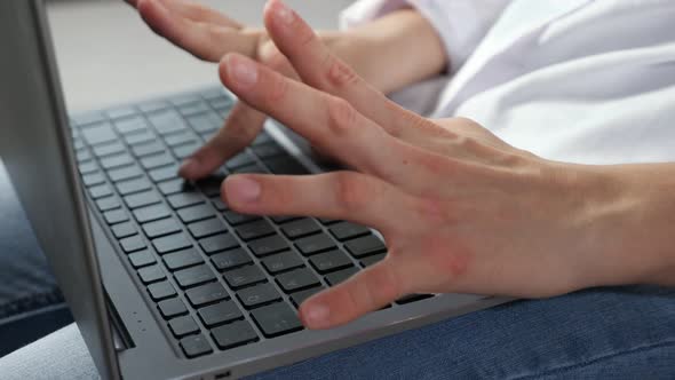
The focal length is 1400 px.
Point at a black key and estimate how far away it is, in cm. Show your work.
Pixel: (276, 319)
Edge pixels: (253, 316), (301, 323)
Size in the image = sqrt((301 - 253)^2 + (323 - 316)^2) = 49 px
Real size ≈ 2.4 cm
Distance = focal length * real size / size in the image = 1400 * 2.4 / 49 = 68.6 cm
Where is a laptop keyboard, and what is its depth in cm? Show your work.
Pixel: (201, 232)
Edge pixels: (78, 116), (397, 305)
Size in the image = sqrt((397 - 78)^2 + (305 - 116)^2) = 371 px
Real size ≈ 20.9 cm
Distance = focal length * real size / size in the image = 1400 * 20.9 / 371 = 78.9 cm
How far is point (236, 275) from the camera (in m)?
0.745
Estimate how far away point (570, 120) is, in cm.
84.6
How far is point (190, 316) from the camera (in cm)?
71.0
